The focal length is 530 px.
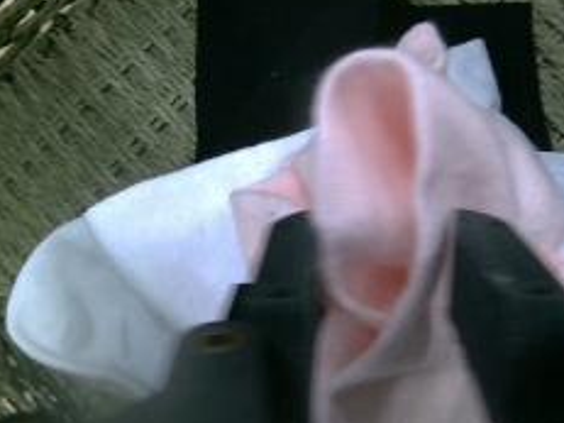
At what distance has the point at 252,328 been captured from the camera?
7.4 cm

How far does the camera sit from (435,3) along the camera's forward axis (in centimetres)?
18.8

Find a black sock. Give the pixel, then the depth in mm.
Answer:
[286, 28], 181 mm

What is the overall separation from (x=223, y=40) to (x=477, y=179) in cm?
11.5

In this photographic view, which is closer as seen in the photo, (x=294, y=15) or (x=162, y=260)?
(x=162, y=260)

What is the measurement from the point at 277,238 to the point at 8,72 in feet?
0.540

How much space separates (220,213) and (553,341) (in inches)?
4.07

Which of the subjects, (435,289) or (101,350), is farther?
(101,350)

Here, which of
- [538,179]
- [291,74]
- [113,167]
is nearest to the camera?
[538,179]

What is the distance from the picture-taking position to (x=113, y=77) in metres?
0.208

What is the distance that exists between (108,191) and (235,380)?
151 millimetres

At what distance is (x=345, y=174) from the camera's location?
11.5 cm

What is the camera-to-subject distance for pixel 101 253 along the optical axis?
0.507 ft

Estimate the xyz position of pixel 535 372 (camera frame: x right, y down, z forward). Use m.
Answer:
(0.036, 0.023, 0.072)

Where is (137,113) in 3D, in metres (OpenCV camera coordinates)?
(-0.053, -0.036, 0.204)

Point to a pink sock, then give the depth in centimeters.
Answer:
[372, 138], 11.6 centimeters

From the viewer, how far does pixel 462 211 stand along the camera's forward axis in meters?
0.108

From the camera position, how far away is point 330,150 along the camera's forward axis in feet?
0.387

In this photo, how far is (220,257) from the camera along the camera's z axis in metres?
0.154
